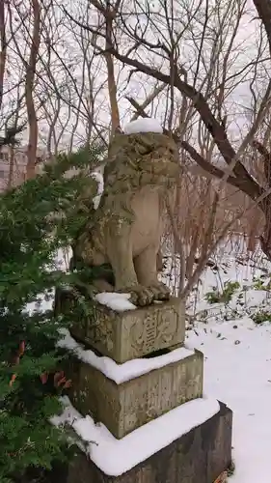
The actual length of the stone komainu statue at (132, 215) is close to 0.72 m.
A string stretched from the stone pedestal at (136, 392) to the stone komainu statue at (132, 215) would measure 0.79 m.
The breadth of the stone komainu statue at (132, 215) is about 0.33 m.
